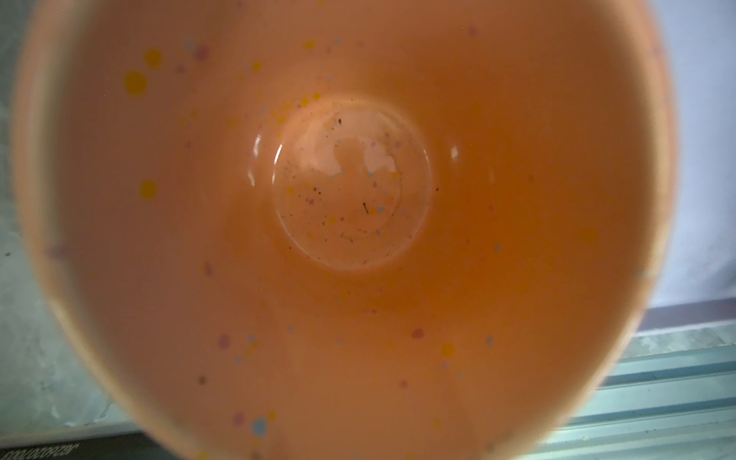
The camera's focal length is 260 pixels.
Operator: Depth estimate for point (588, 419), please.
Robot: about 177 millimeters
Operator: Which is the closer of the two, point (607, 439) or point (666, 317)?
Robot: point (666, 317)
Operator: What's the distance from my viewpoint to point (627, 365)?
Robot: about 167 millimeters
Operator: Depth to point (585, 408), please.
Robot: about 175 millimeters
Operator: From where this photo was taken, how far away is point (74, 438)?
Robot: about 161 millimeters
